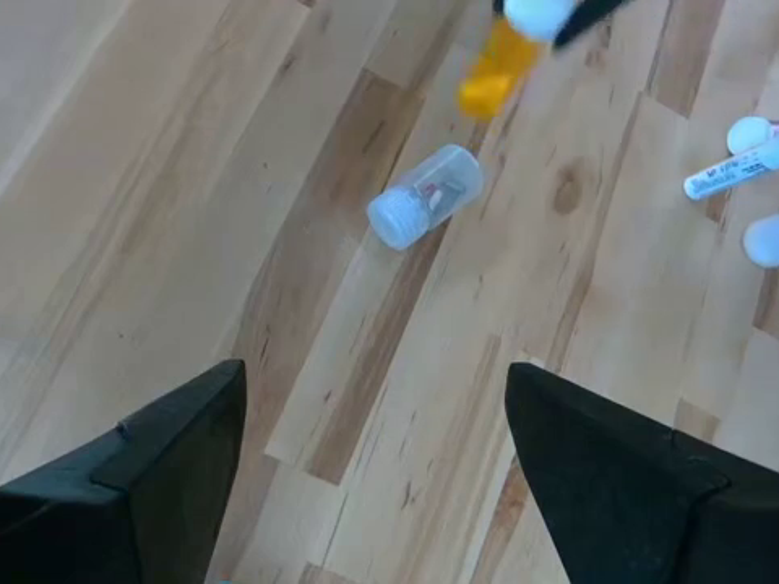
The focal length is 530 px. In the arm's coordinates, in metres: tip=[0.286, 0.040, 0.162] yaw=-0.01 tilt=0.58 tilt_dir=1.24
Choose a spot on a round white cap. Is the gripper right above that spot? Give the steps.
Round white cap: at (752, 128)
Where the gripper would land: (291, 397)
Offset right in the image ~ 0.312 m
Offset up in the image ~ 0.181 m
Image right, in the arm's axes = (cos(yaw), sin(yaw)) = (cos(-0.01), sin(-0.01)) = (1.000, -0.010)
Image up, in the arm's axes = (-sin(yaw), cos(yaw)) = (0.010, 1.000)
Move = offset right * image right + offset up * image up = 0.312 * (1.000, -0.010) + 0.181 * (0.010, 1.000) = (0.314, 0.178) m
New position = tip + move = (0.286, 0.040) + (0.314, 0.178) = (0.600, 0.218) m
Length of the move = sqrt(0.314**2 + 0.178**2) = 0.361 m
Lined up (within 0.02 m)? 0.361 >= 0.02, so no
